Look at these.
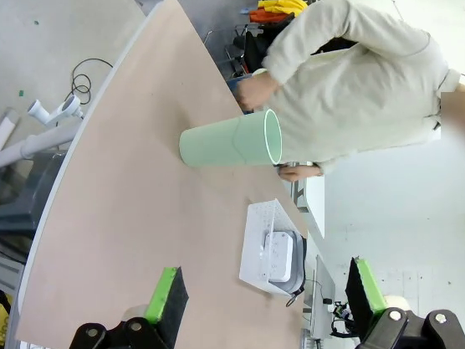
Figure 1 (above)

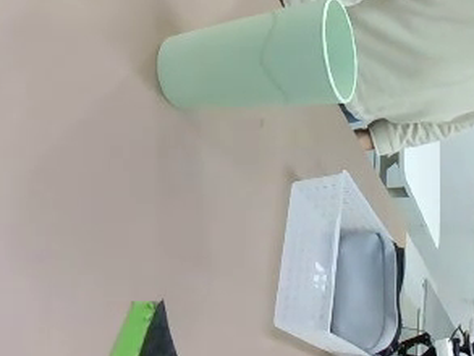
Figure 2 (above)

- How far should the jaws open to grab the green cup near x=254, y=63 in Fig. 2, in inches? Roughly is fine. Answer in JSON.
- {"result_in": 3}
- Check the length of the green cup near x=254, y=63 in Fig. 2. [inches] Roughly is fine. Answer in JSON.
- {"result_in": 7}
